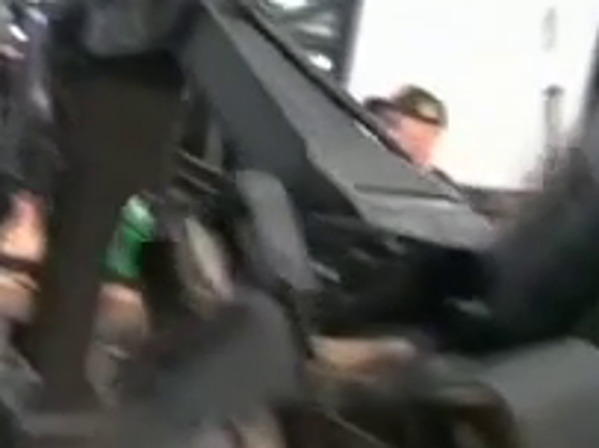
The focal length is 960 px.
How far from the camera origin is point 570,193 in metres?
0.30

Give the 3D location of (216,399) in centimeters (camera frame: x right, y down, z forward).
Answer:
(-2.1, 4.4, 23.7)

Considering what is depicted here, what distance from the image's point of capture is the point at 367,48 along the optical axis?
451.8 centimetres

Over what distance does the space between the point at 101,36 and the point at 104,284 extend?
159 mm

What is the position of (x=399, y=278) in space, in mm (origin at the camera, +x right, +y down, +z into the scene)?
(30, 18, 317)

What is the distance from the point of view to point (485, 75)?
14.918 ft

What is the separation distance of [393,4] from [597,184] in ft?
14.18

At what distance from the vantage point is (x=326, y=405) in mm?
264

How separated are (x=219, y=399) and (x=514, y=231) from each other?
118 mm

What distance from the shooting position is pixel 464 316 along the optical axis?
31.5 centimetres

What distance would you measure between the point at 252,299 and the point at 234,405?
27 millimetres

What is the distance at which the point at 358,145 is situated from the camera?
0.40m

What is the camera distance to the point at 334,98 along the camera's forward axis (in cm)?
43.6

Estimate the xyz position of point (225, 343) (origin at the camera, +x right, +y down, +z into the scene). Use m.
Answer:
(-0.019, 0.030, 0.243)

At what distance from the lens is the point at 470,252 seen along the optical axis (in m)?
0.32

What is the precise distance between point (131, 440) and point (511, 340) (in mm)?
129

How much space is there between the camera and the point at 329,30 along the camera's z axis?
459.2 cm
